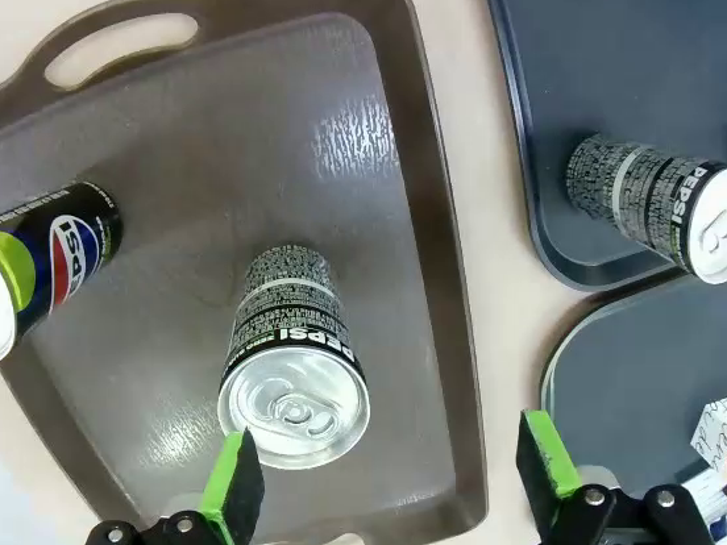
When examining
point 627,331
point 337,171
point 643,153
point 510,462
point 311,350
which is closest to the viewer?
point 311,350

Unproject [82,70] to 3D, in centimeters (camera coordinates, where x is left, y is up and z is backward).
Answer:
(14.6, 10.8, -20.5)

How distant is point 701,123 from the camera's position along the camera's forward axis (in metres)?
0.26

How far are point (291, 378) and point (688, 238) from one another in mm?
162

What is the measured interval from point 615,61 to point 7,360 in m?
0.42

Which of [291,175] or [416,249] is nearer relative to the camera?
[291,175]

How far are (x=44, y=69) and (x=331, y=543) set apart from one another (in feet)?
1.27

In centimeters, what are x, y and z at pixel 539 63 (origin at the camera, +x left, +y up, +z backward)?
(-9.9, 11.8, -23.9)

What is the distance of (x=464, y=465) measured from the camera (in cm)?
33.2

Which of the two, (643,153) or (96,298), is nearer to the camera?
(643,153)

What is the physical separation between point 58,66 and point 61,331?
0.16m

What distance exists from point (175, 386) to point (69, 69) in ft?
0.65

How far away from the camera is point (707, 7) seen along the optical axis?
0.766 feet

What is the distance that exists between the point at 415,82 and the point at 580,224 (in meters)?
0.14

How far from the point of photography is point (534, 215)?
0.26m

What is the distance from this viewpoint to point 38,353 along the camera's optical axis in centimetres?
25.6

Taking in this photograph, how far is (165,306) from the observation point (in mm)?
258

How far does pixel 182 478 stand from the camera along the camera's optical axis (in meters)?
0.31

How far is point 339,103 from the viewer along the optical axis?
0.23 meters

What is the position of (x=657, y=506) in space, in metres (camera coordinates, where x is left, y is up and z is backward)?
(-0.064, -0.049, -0.080)

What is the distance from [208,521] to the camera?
0.309 ft

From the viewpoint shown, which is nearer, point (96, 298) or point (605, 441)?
point (96, 298)

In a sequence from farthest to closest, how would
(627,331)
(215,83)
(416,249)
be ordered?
1. (627,331)
2. (416,249)
3. (215,83)
